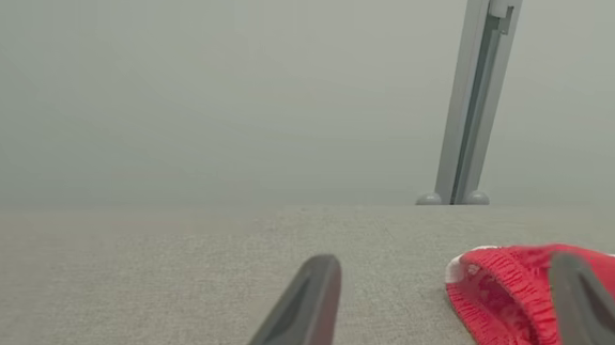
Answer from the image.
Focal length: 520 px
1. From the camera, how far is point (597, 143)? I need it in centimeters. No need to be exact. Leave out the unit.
74
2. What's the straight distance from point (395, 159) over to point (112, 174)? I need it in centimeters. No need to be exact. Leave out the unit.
33
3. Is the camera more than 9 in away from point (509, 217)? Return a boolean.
true
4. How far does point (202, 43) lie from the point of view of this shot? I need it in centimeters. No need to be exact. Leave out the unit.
63
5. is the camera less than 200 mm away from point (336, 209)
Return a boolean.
false
